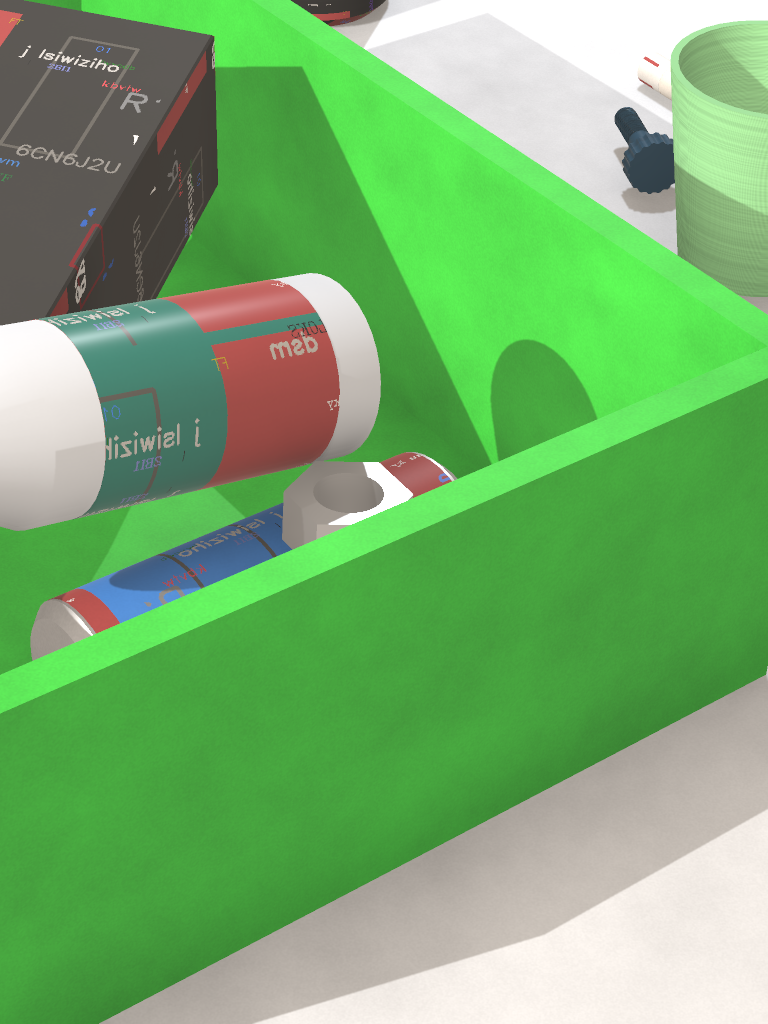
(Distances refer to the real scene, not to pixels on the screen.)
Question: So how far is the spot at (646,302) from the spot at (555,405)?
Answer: 6.7 cm

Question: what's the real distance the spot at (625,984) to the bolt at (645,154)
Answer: 41.8 cm

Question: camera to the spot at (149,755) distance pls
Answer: 55.0 cm

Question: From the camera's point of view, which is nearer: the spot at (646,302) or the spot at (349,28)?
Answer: the spot at (646,302)

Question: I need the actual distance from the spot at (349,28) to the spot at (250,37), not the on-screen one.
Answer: 25.0 cm

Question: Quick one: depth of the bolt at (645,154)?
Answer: 92.7 cm

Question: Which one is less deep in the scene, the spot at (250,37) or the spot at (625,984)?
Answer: the spot at (625,984)

